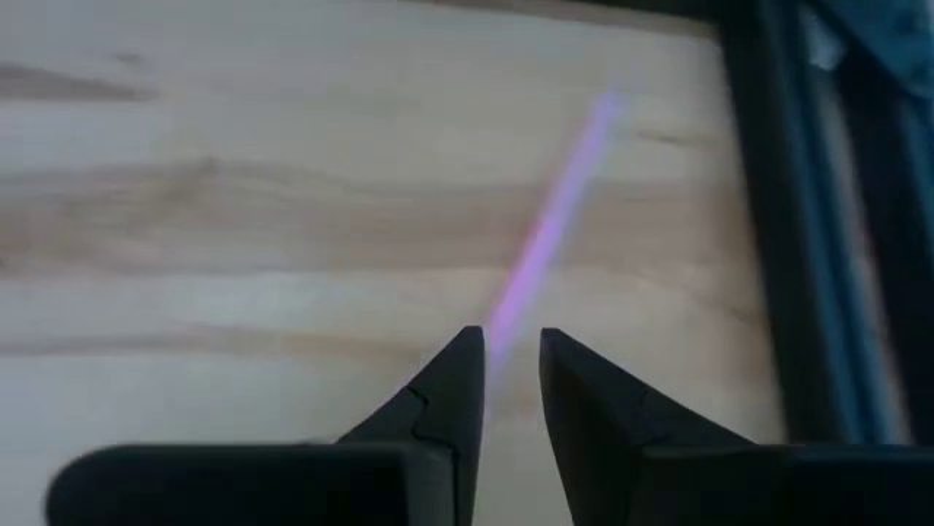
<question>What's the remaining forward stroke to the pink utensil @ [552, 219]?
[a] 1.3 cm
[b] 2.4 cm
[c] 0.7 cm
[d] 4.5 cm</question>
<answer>d</answer>
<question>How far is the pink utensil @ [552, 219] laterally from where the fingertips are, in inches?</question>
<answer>right: 0.6 in</answer>
